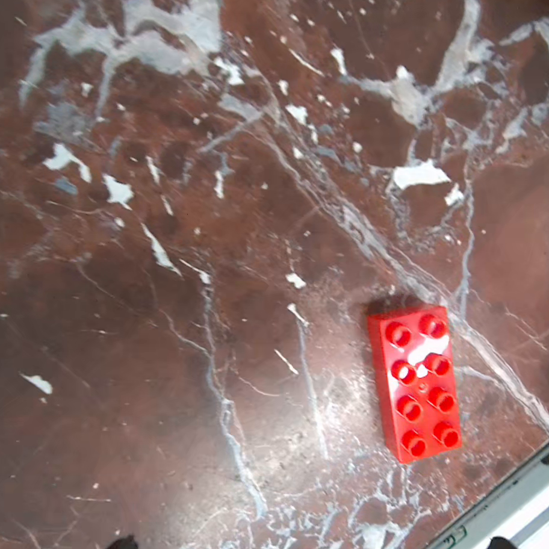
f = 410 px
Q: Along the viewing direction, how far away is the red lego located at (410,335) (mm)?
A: 176 mm
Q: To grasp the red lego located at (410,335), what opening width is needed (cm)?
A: 3.5 cm
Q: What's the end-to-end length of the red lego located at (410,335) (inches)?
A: 2.4 in
